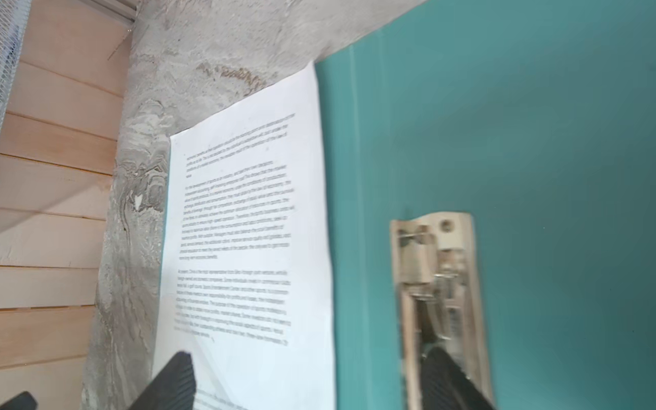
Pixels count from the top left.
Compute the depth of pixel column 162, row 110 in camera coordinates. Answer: Around 379 mm
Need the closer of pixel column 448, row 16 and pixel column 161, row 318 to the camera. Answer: Pixel column 448, row 16
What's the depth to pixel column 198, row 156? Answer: Around 309 mm
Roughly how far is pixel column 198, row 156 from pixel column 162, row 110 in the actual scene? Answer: Around 118 mm
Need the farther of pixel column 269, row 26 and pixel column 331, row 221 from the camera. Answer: Pixel column 269, row 26
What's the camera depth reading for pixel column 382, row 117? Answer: Around 189 mm
